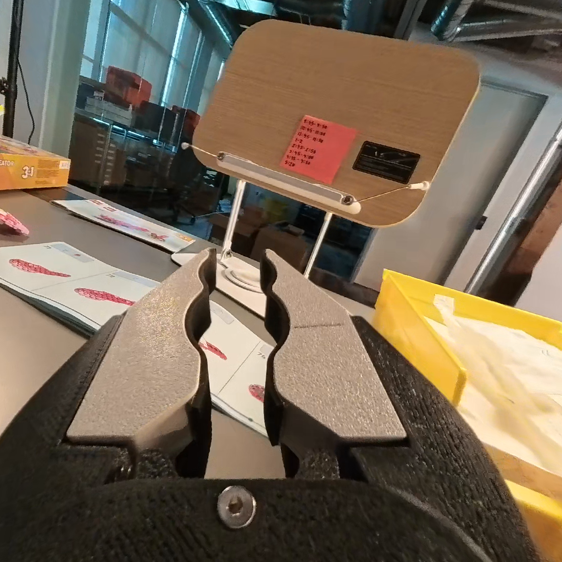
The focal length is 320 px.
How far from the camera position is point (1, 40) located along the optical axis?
255.1 centimetres

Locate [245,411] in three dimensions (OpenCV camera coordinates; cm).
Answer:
(-2.7, 9.6, 23.7)

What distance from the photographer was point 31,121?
2788mm

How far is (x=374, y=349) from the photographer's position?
0.09m

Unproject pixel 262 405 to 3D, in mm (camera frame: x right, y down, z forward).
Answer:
(-16, 96, 251)

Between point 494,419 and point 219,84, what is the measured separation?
1.724ft

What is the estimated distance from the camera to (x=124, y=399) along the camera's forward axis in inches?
2.64

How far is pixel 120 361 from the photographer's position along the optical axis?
76 mm

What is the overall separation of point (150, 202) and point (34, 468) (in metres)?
4.46

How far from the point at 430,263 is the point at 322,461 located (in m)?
4.33

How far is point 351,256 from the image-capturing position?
4551mm

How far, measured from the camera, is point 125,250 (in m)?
0.44

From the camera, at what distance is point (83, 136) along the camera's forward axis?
3281 millimetres

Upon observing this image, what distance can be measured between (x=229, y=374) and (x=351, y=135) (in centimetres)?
34.7

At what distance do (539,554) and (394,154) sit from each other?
0.38m

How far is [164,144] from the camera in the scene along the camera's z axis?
4.41 m

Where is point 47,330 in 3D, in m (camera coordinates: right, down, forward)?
(-0.181, 0.038, 0.229)

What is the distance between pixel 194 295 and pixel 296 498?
6.5 cm
